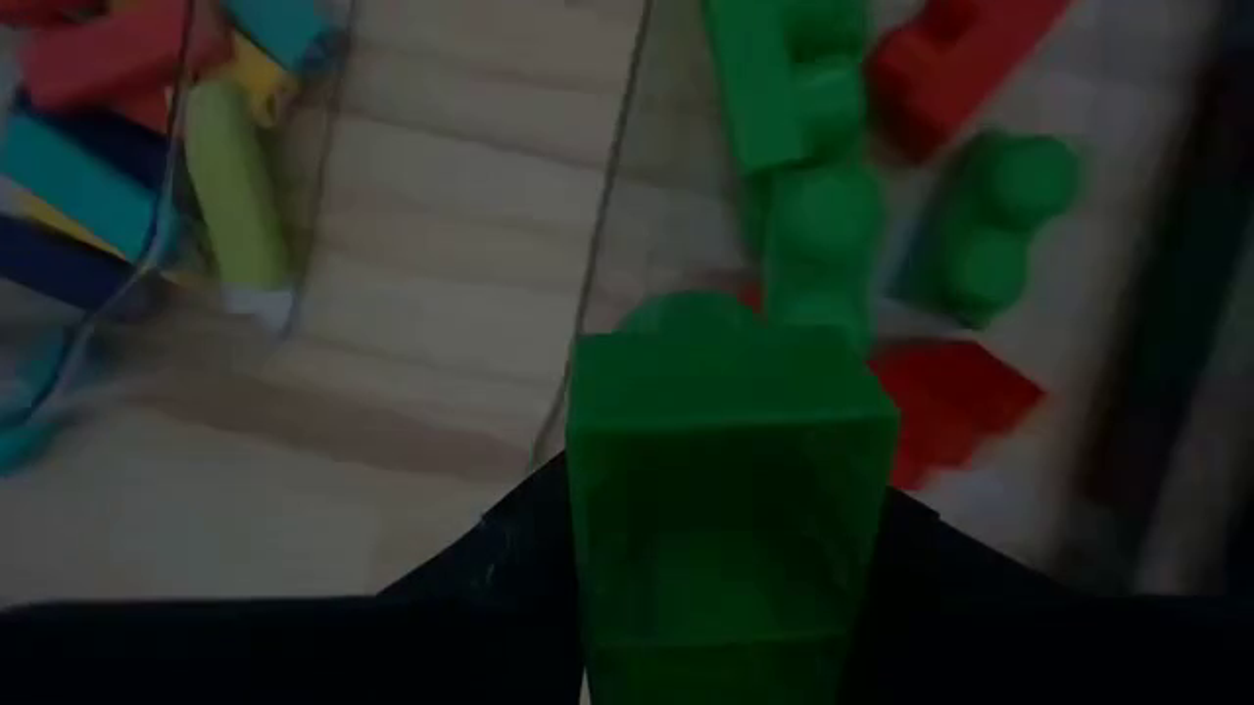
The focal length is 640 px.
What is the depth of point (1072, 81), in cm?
22.9
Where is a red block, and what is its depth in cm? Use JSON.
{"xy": [947, 57], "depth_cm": 20.2}
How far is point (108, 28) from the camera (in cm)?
23.5
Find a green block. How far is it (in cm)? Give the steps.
Pixel: (1012, 185)
Endpoints: (949, 314), (1038, 135)
Size in pixels = √((1038 - 949)² + (314 - 135)²) = 200 px
True size ≈ 6.1 cm
Depth = focal length · true size / size in pixels = 640 · 6.1 / 200 = 19.5 cm
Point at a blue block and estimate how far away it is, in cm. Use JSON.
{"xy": [306, 42], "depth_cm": 24.3}
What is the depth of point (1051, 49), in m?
0.229
